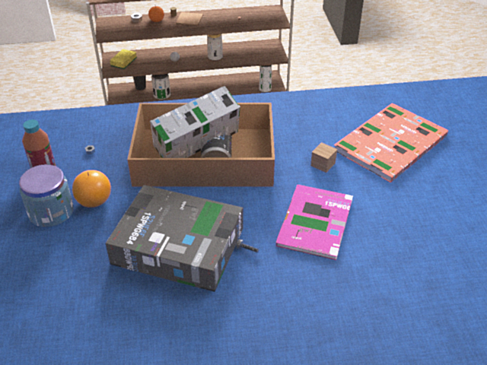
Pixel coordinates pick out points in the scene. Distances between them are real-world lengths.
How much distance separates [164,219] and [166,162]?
0.15 m

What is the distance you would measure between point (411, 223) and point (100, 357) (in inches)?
25.25

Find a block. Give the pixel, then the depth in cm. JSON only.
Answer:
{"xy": [323, 157], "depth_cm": 130.7}

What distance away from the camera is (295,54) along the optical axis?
3.51 m

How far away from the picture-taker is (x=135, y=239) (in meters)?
1.11

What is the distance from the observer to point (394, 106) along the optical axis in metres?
1.49

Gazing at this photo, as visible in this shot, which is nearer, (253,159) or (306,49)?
(253,159)

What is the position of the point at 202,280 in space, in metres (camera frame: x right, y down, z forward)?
(-0.073, 0.172, 1.080)

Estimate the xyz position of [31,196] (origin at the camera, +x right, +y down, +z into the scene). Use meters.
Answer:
(-0.399, 0.027, 1.154)

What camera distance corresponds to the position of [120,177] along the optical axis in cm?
131.8

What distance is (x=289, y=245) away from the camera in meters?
1.16

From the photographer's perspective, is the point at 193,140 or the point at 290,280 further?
the point at 193,140

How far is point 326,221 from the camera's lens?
1.21 metres

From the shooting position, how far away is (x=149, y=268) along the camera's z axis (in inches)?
43.60

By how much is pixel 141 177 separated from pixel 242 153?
0.776 feet

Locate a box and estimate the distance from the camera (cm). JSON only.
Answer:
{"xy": [176, 237], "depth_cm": 110.8}

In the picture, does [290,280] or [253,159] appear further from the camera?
[253,159]

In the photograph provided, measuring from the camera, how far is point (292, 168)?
1340 millimetres

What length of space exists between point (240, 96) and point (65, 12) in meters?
2.75
